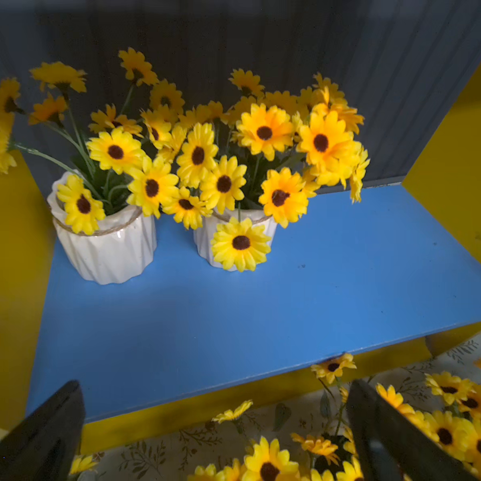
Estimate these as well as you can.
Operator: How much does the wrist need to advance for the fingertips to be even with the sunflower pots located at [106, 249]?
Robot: About 147 mm
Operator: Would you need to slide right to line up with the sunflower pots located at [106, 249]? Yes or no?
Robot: No
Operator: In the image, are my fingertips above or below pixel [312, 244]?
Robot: Below
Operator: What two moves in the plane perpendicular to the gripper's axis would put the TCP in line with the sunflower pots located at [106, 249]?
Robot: 95 mm to the left, then 27 mm down
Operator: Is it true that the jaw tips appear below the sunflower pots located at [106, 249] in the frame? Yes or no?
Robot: Yes
